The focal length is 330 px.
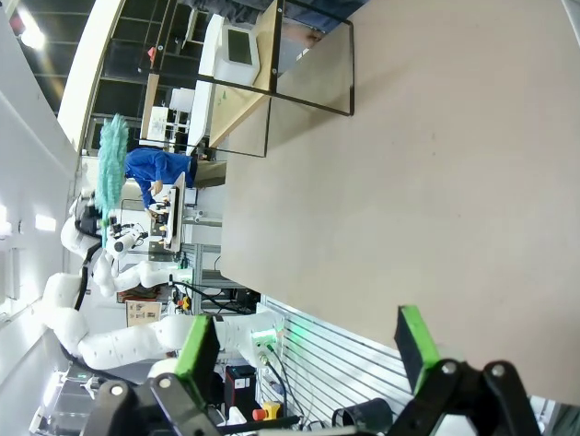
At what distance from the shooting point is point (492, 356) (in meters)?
0.29

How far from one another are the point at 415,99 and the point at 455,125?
0.281ft

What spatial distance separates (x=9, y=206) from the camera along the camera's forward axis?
2395 millimetres

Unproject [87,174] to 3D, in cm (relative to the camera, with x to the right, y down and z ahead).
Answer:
(-324.0, -70.6, 458.6)

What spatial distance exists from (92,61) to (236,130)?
4530mm

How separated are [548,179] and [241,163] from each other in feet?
3.17

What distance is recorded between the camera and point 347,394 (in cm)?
70.6

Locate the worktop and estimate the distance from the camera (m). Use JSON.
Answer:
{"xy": [436, 181], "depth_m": 0.385}

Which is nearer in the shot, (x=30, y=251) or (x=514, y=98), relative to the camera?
(x=514, y=98)

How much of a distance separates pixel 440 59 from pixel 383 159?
0.565ft

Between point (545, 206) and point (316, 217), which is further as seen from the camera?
point (316, 217)

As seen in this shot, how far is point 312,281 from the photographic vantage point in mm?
633

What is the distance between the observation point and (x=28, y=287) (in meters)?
2.92

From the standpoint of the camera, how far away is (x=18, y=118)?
90.80 inches

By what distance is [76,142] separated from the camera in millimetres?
4236

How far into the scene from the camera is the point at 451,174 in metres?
0.36

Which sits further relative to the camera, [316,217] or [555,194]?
[316,217]

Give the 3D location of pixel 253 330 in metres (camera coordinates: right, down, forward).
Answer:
(-0.118, 0.363, 1.027)
